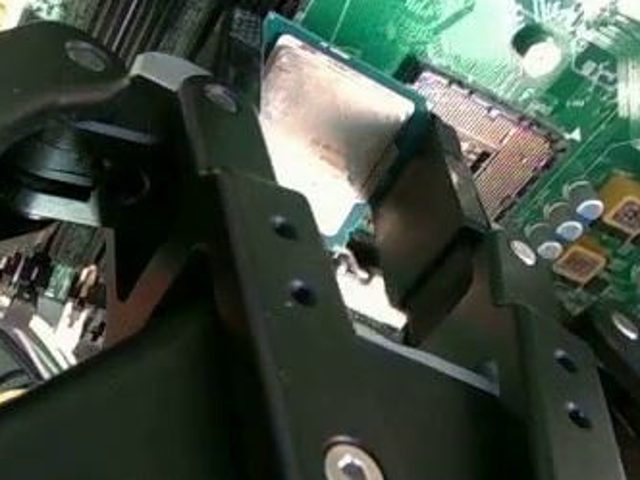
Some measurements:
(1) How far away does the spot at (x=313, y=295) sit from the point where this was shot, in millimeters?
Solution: roughly 83mm
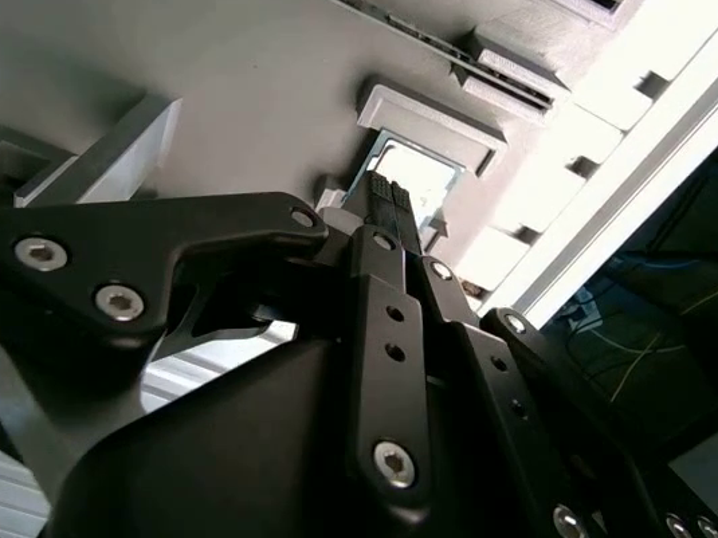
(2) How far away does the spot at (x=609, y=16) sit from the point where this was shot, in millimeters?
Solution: roughly 167mm
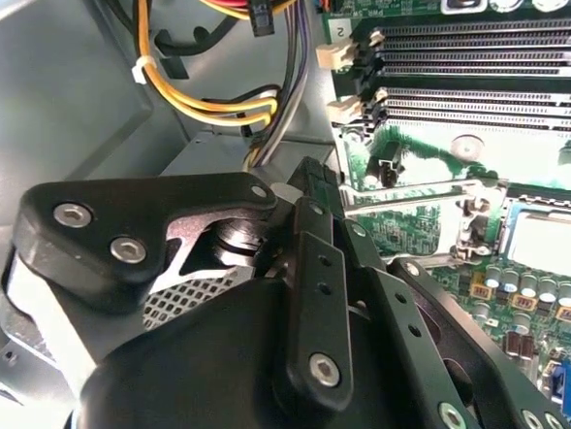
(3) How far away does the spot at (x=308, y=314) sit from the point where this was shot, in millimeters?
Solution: roughly 75mm
